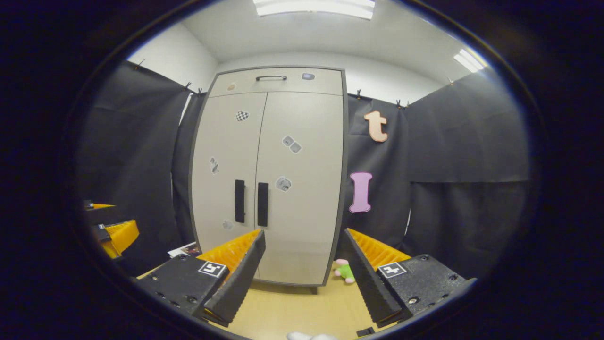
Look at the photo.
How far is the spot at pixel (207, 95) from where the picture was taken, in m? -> I'd estimate 0.494 m.
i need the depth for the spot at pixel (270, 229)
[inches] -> Estimated at 19.1 in.
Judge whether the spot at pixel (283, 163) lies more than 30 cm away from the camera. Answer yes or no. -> Yes.
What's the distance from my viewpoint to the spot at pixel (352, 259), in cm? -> That's 10.8 cm.
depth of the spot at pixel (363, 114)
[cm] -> Roughly 117.3 cm from the viewpoint.
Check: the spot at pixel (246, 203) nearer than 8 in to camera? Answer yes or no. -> No.
